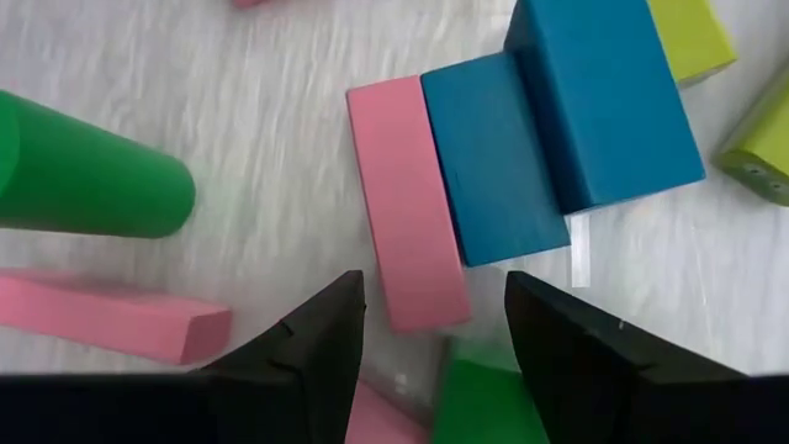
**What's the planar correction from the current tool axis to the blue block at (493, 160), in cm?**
1.8 cm to the right, 3.2 cm up

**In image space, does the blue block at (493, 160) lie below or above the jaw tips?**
above

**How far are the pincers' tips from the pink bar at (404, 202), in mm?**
approx. 27 mm

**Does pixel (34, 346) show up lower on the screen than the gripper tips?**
yes

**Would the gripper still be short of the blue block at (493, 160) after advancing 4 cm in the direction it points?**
no

